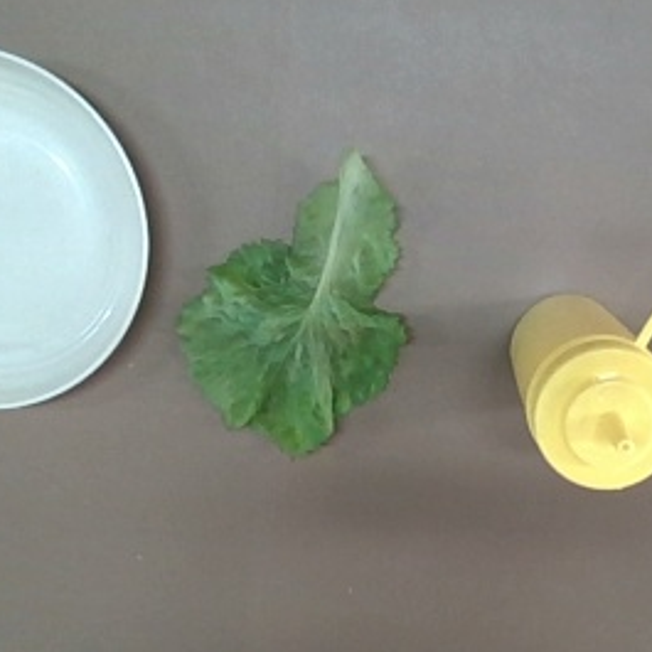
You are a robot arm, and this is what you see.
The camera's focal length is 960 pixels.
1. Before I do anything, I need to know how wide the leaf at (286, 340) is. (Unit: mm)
Close to 140mm.
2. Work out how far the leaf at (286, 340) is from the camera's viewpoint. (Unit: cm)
Maybe 53.8cm.
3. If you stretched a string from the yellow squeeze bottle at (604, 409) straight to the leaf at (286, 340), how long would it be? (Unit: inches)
It's about 8.6in.
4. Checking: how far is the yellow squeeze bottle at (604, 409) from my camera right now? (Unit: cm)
Somewhere near 38.6cm.
